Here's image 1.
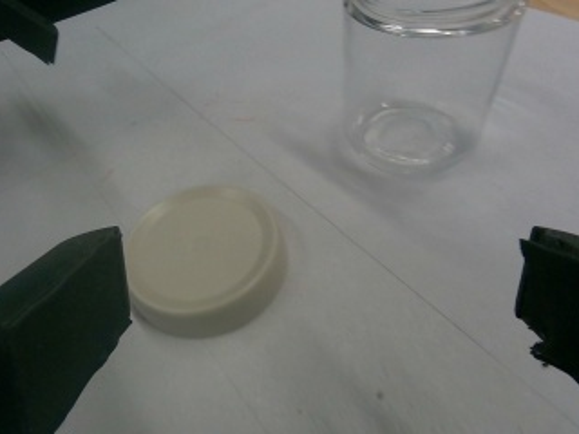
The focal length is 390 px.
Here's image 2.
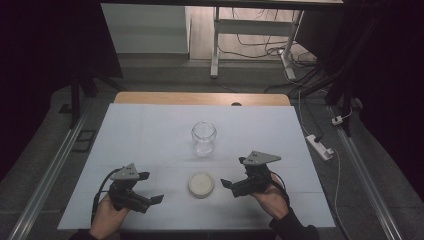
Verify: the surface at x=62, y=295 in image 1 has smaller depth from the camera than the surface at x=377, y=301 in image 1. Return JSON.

{"result": true}

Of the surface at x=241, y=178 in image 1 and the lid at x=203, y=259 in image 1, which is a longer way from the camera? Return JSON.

{"result": "surface at x=241, y=178 in image 1"}

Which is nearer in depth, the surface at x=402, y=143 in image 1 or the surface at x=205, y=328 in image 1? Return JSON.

{"result": "surface at x=205, y=328 in image 1"}

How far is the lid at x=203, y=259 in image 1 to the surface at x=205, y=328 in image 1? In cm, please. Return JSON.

{"result_cm": 3.2}

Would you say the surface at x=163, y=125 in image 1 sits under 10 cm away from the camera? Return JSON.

{"result": false}

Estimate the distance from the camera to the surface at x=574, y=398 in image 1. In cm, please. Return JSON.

{"result_cm": 15.5}

